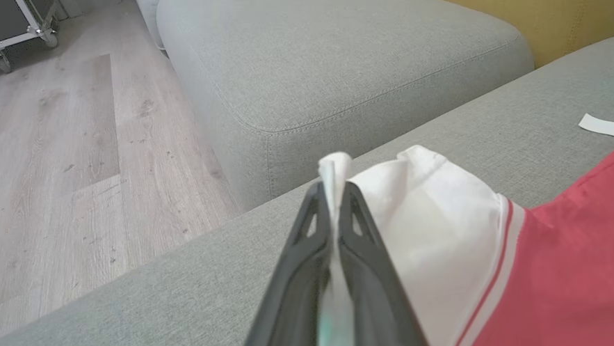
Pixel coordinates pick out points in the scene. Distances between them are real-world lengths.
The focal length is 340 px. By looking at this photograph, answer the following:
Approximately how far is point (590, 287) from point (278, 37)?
0.581 meters

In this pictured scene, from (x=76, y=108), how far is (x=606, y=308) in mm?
1676

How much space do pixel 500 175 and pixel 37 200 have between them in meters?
1.163

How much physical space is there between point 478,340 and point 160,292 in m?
0.211

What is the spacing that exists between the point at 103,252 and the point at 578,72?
3.100ft

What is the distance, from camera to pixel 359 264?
0.074 metres

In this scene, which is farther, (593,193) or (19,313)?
(19,313)

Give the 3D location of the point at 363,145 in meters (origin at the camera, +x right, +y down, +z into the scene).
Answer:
(0.080, -0.039, 0.475)

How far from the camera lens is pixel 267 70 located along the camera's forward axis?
1.763ft

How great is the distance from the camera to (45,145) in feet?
3.977

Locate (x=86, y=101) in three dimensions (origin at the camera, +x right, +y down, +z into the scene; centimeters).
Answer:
(-89.8, -29.1, 142.6)

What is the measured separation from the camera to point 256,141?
46.9 centimetres

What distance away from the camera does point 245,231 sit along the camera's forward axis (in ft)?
0.944

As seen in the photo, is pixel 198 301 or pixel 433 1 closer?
pixel 198 301

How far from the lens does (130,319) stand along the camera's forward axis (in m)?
0.239

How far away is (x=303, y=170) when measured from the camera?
461 mm

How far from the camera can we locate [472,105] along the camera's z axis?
381 mm

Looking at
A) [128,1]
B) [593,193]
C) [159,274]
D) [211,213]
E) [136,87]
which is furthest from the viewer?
[128,1]

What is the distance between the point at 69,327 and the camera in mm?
249

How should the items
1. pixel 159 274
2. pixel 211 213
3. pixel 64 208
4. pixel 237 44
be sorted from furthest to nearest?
pixel 64 208
pixel 211 213
pixel 237 44
pixel 159 274

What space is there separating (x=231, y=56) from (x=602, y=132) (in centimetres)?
55.7

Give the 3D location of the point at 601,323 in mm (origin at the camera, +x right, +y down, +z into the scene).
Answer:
(150, 77, 158)

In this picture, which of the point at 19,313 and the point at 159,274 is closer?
the point at 159,274
